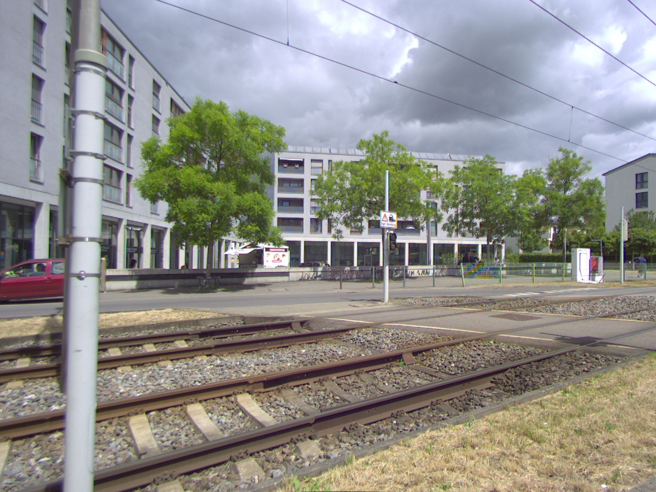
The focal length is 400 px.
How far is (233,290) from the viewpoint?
16.7 m

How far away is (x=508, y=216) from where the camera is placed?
86.2 feet

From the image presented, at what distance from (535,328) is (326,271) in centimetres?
1563

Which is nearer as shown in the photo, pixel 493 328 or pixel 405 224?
pixel 493 328

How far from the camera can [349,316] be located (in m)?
9.25

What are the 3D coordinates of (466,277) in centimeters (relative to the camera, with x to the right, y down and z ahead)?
(676, 150, 1944)

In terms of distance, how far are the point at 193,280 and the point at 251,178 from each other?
5.72 m

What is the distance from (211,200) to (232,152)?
8.41 feet

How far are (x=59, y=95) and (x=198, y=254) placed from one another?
2176 inches

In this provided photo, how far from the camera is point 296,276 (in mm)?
21958

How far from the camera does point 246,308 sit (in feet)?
35.4

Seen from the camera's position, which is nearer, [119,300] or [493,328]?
[493,328]

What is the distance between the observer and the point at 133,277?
20699 mm

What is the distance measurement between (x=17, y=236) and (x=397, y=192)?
20801mm

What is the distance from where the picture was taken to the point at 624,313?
9.53 meters

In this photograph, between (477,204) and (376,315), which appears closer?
(376,315)

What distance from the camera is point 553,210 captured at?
26659mm

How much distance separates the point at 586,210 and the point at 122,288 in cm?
2852

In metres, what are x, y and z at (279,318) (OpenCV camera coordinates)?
(-1.15, 1.67, 9.72)

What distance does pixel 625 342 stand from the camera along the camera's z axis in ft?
20.8

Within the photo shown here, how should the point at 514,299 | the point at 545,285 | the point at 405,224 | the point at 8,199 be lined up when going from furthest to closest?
1. the point at 405,224
2. the point at 8,199
3. the point at 545,285
4. the point at 514,299

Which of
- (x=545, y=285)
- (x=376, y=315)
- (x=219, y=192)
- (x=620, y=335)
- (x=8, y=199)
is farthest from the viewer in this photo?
(x=8, y=199)

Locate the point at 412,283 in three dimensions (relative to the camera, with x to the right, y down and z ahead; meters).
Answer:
(4.07, 1.71, 19.24)
